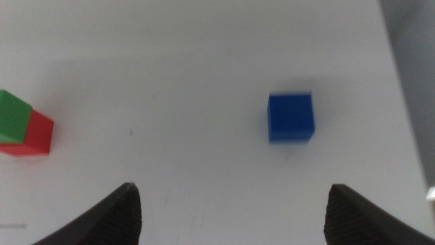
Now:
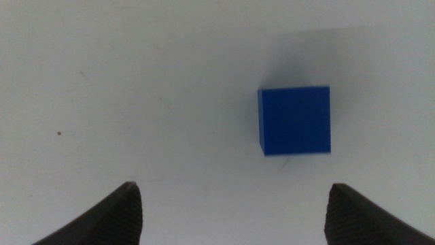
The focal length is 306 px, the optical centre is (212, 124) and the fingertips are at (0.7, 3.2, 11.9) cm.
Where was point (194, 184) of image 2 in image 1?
[221, 171]
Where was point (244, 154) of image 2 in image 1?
[258, 151]
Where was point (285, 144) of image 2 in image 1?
[285, 128]
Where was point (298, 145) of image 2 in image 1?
[293, 128]
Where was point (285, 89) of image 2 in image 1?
[283, 95]
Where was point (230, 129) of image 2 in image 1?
[248, 134]
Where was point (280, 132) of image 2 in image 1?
[281, 121]
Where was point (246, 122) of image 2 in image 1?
[260, 130]
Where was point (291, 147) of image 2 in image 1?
[288, 130]
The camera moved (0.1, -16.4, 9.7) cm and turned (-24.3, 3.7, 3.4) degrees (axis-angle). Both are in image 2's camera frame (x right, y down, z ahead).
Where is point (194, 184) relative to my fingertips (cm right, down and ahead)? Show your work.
Match in image 1: (221, 171)
Lens distortion: small
With the camera's turn undone = (221, 171) rotated by (24.3, -3.7, -3.4) degrees = (200, 39)
Shift in y = 39 - 184 = -145 px
Pixels from centre = 39 - 124 = -85 px
Depth = (focal length * move down - pixels from centre * move ahead) / shift = (306 * (-16.4) - (-85) * 9.7) / (-145) = (-5018.4 - (-824.5)) / (-145) = -4193.9 / (-145) = 28.9 cm
Right of the camera = (x - centre x) * depth / focal length = (194 - 212) * 28.9 / 306 = -1.7 cm
Down from the camera = (y - centre y) * depth / focal length = (184 - 124) * 28.9 / 306 = 5.7 cm
From the fingertips = (right, down, depth) - fingertips = (-1.7, 5.7, 28.9) - (0.7, 3.2, 11.9) = (-2.4, 2.5, 17.0) cm
Would the fingertips close on that exact spot? no
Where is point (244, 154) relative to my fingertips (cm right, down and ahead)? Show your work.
Match in image 1: (258, 151)
Lens distortion: small
With the camera's turn undone = (258, 151) rotated by (24.3, -3.7, -3.4) degrees = (237, 15)
Shift in y = 15 - 154 = -139 px
Pixels from centre = 15 - 124 = -109 px
Depth = (focal length * move down - pixels from centre * move ahead) / shift = (306 * (-16.4) - (-109) * 9.7) / (-139) = (-5018.4 - (-1057.3)) / (-139) = -3961.1 / (-139) = 28.5 cm
Right of the camera = (x - centre x) * depth / focal length = (244 - 212) * 28.5 / 306 = 3.0 cm
Down from the camera = (y - centre y) * depth / focal length = (154 - 124) * 28.5 / 306 = 2.8 cm
From the fingertips = (right, down, depth) - fingertips = (3.0, 2.8, 28.5) - (0.7, 3.2, 11.9) = (2.3, -0.4, 16.6) cm
Would the fingertips close on that exact spot? no
